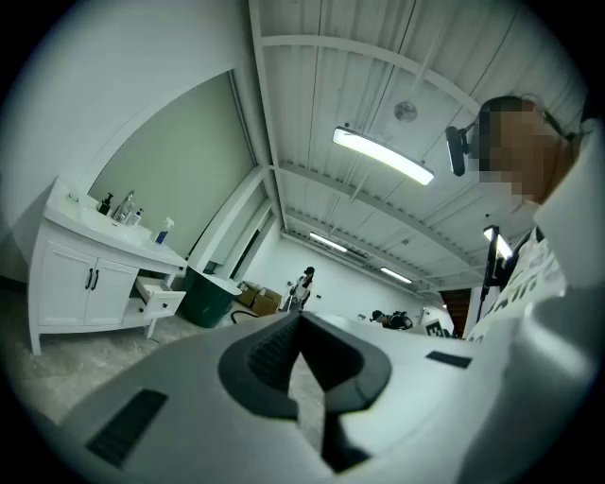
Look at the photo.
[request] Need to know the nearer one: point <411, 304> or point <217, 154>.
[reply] point <217, 154>
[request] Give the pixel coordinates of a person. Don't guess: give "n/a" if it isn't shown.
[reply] <305, 285>
